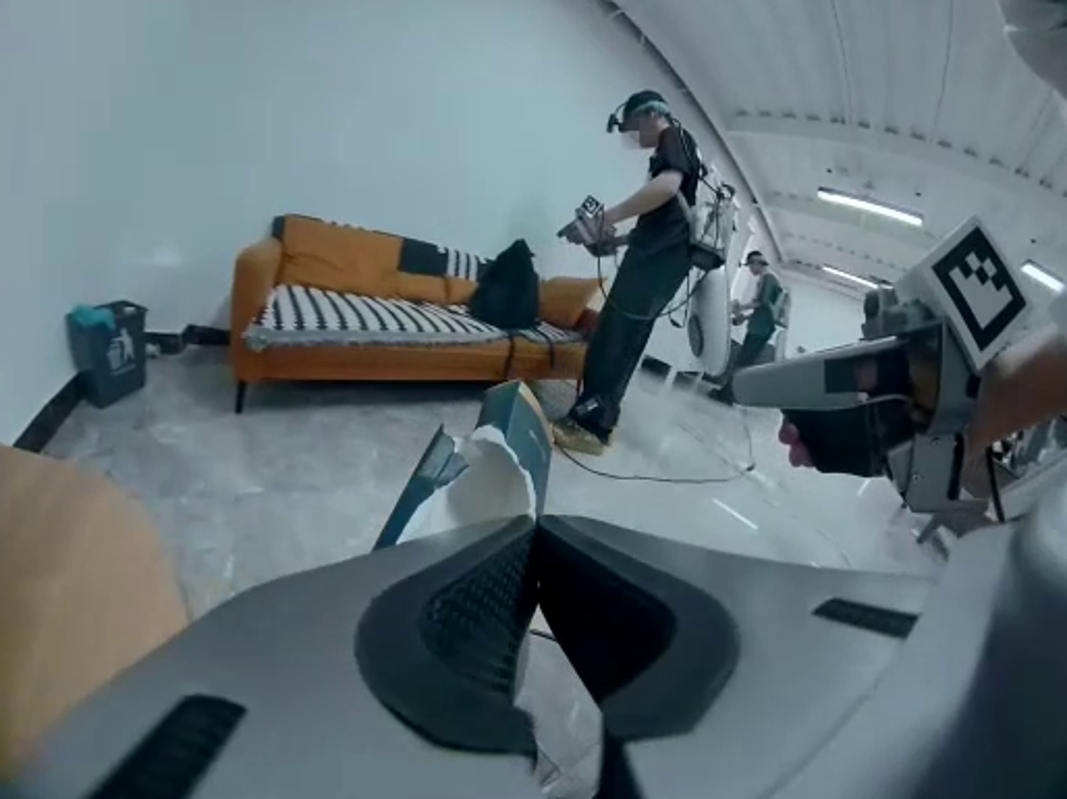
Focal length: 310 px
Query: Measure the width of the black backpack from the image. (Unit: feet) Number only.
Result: 0.9
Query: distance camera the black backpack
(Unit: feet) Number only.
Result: 4.4
